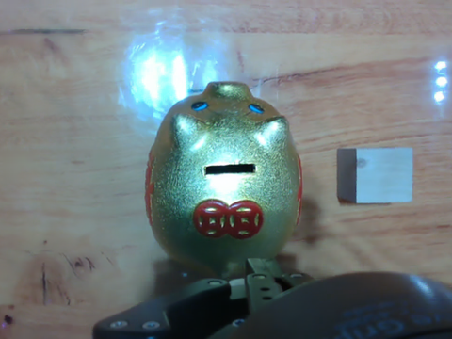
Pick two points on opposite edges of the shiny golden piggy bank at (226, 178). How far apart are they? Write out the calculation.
Actual size ~ 12.2 cm
Edges: (146, 175), (301, 182)
Apparent size = sqrt((301 - 146)**2 + (182 - 175)**2) = 155 px
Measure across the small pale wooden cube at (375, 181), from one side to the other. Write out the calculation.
Actual size ~ 4.8 cm
Edges: (375, 148), (375, 202)
Apparent size = 202 - 148 = 54 px
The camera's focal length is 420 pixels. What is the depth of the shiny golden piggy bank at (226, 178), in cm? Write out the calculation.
Distance from the camera = focal length * actual size / apparent size = 420 * 12.2 / 155 = 33.1 cm
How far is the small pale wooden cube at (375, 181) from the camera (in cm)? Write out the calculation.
Distance from the camera = focal length * actual size / apparent size = 420 * 4.8 / 54 = 37.3 cm
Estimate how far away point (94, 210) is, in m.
0.423
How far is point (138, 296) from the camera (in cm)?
43.1
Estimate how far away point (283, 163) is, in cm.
31.8
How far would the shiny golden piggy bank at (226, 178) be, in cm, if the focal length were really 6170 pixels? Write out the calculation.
Distance from the camera = focal length * actual size / apparent size = 6170 * 12.2 / 155 = 485.6 cm
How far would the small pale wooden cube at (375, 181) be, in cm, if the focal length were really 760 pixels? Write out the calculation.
Distance from the camera = focal length * actual size / apparent size = 760 * 4.8 / 54 = 67.6 cm
